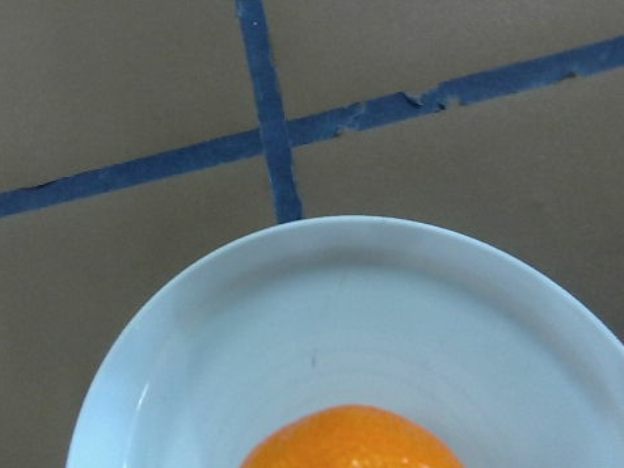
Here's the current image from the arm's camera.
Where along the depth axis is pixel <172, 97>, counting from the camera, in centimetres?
Roughly 23.2 centimetres.
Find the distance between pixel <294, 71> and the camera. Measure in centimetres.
Pixel <294, 71> sits about 22.2 centimetres away.
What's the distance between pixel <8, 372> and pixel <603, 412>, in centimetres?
Roughly 21.2 centimetres.
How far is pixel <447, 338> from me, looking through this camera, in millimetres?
Close to 201 millimetres.
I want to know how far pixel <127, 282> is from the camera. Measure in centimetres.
That's 23.0 centimetres.
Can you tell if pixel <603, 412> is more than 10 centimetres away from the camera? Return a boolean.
True
